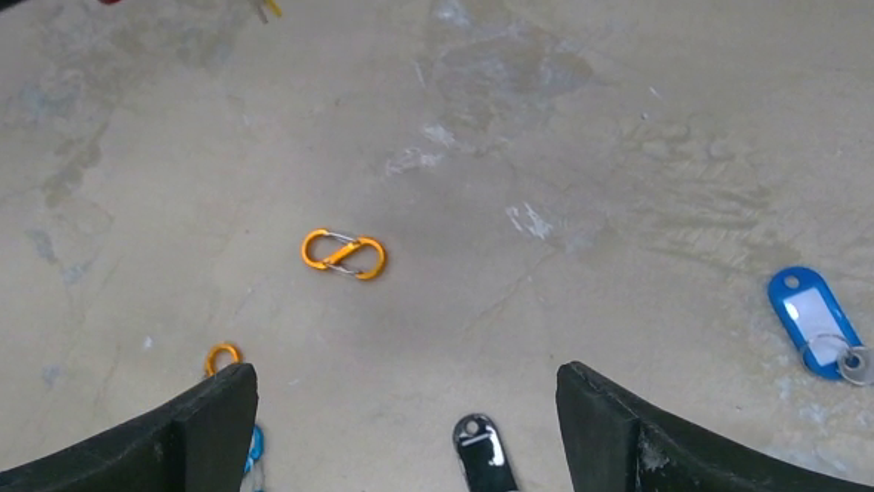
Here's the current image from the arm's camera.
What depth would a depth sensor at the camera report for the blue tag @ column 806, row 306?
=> 237 mm
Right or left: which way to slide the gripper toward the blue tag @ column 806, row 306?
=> right
